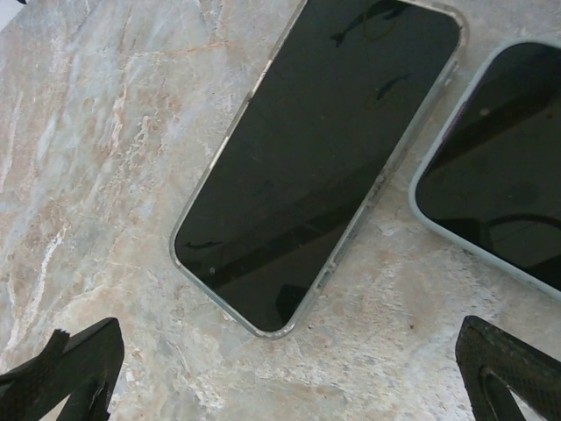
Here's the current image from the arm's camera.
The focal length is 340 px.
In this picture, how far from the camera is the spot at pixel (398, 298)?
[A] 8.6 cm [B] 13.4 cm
[B]
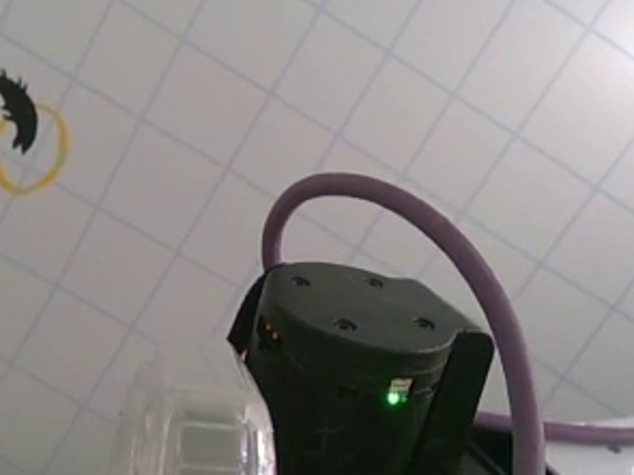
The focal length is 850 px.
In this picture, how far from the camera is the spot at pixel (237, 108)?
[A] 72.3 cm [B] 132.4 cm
[A]
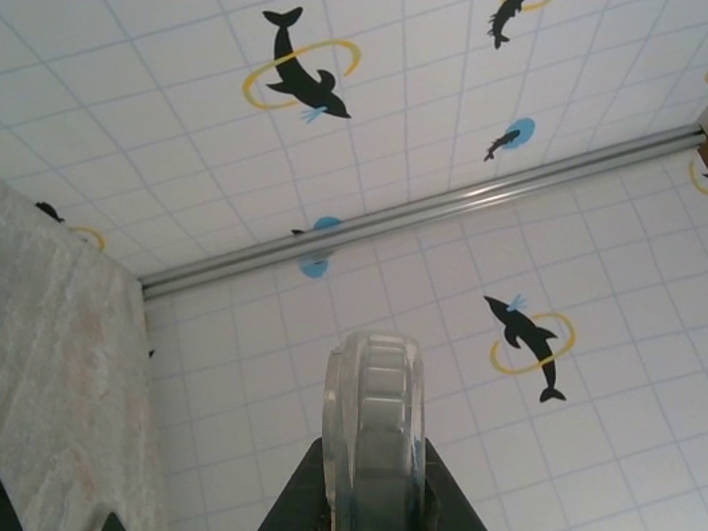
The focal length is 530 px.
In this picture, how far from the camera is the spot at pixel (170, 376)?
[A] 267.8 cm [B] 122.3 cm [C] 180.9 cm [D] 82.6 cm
[D]
